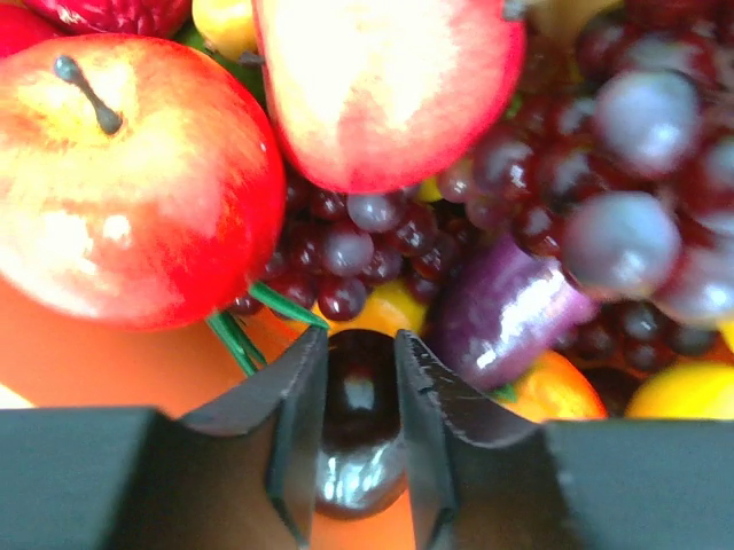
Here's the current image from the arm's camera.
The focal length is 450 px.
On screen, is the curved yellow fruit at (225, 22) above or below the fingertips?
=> above
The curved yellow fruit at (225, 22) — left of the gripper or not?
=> yes
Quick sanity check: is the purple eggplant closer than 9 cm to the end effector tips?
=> yes
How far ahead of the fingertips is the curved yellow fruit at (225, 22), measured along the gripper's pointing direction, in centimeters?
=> about 8 cm
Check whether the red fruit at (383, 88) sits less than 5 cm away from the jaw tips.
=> no
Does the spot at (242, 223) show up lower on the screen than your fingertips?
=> no
